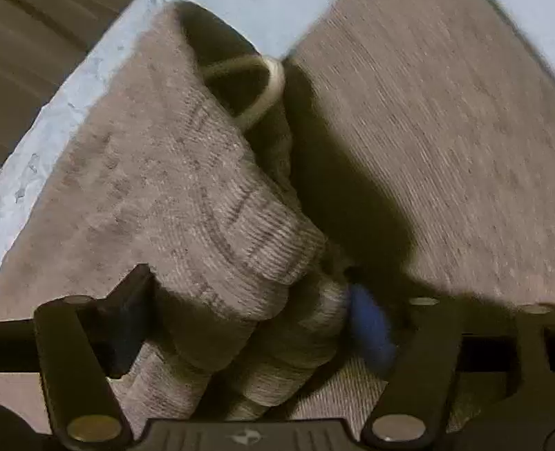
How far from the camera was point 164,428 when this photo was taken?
0.199 feet

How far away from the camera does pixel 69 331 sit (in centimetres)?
8.6

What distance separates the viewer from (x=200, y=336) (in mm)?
126

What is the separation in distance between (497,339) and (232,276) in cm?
6.2

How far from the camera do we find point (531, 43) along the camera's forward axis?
17.4 cm

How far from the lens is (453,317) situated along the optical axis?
0.09 meters

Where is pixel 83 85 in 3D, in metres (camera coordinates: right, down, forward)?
(-0.210, -0.148, 0.519)

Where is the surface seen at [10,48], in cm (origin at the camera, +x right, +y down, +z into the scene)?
(-71.9, -46.1, 120.5)

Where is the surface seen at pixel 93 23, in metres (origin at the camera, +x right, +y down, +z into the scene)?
(-0.474, -0.513, 1.208)

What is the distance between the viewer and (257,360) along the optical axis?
0.14 m

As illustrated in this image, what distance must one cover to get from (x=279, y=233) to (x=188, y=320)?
0.03 metres

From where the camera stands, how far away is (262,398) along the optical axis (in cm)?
13.6

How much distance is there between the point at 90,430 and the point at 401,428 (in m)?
0.04

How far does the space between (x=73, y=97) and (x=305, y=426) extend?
0.55 metres

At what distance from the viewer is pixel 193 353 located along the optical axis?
126 mm

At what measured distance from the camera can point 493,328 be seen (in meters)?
0.09
